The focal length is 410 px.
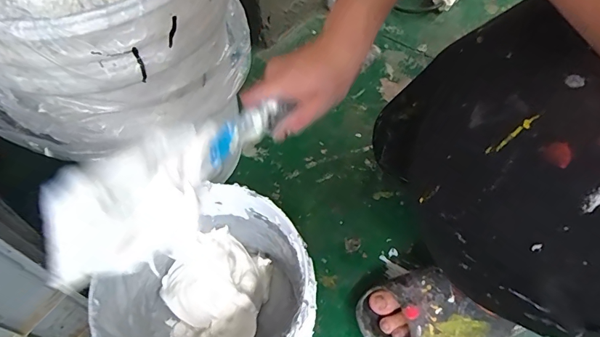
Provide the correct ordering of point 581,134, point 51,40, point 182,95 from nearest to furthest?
point 581,134 < point 51,40 < point 182,95

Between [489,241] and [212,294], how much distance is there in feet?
1.317

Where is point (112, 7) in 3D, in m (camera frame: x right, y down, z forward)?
(-0.167, -0.143, 0.362)

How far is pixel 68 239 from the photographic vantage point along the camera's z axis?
9.11 inches

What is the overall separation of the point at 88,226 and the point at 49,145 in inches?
10.77

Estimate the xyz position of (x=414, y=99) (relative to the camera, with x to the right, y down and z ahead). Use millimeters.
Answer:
(158, -96, 564)

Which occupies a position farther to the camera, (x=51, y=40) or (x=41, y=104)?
(x=41, y=104)

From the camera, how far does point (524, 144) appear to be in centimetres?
16.1

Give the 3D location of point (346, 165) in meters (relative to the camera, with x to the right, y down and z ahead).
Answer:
(0.082, -0.006, 0.723)

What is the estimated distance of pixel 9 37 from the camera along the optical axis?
1.166ft

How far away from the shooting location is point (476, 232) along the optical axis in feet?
0.577

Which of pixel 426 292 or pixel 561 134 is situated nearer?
pixel 561 134

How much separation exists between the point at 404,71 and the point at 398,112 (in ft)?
1.005

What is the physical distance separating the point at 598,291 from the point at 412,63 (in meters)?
0.763

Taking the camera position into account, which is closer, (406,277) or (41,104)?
(41,104)

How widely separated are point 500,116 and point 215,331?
43.3 centimetres

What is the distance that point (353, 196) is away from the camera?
688 millimetres

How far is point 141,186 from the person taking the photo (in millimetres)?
255

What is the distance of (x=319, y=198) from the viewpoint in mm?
687

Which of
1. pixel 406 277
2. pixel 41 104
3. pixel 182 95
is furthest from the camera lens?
pixel 406 277

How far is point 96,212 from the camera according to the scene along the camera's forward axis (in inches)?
9.41

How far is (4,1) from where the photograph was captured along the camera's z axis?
0.498m

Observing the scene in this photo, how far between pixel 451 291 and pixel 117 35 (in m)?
0.476
